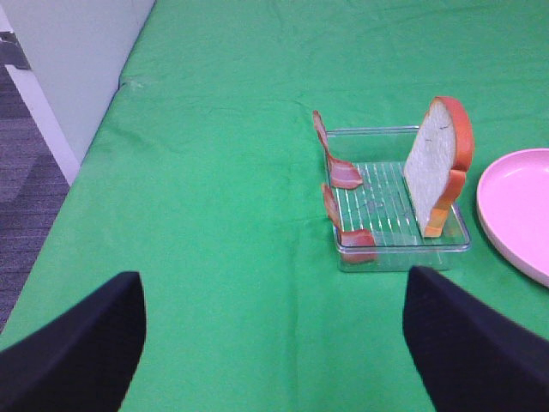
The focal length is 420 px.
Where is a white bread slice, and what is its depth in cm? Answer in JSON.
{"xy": [439, 159], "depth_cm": 44.3}
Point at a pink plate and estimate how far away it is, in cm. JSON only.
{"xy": [513, 186], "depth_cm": 52.2}
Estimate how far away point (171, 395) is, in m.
0.379
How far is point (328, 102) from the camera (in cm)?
67.2
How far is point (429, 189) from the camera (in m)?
0.466
